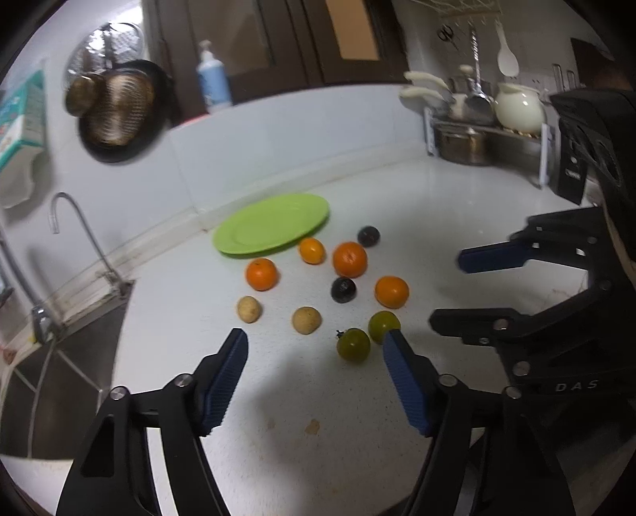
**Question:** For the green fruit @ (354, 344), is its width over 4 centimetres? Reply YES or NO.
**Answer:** NO

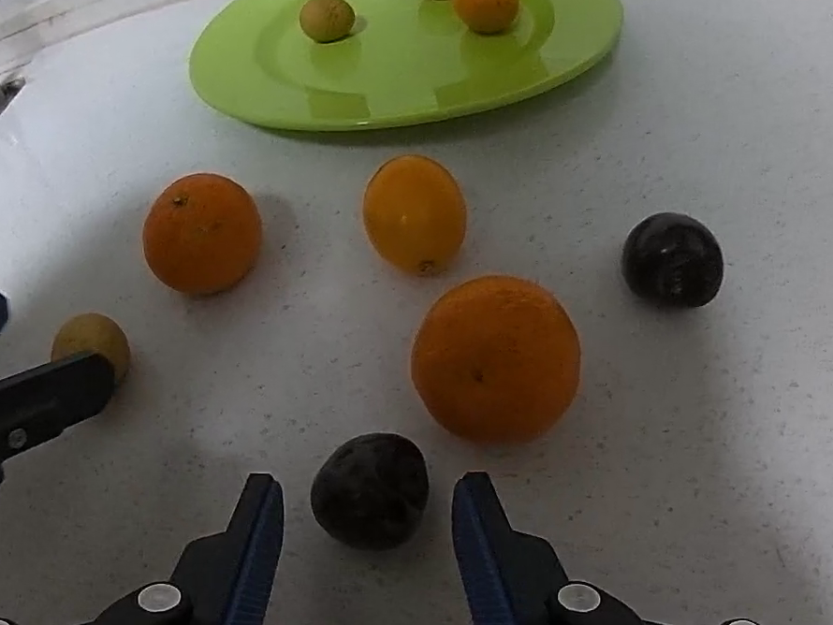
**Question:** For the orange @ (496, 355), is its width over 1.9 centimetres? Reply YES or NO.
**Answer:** YES

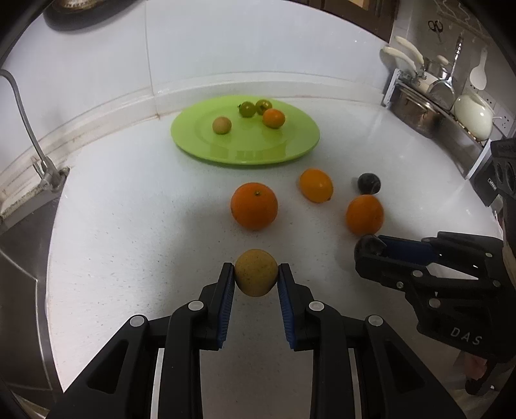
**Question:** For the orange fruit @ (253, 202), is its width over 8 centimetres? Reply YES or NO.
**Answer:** NO

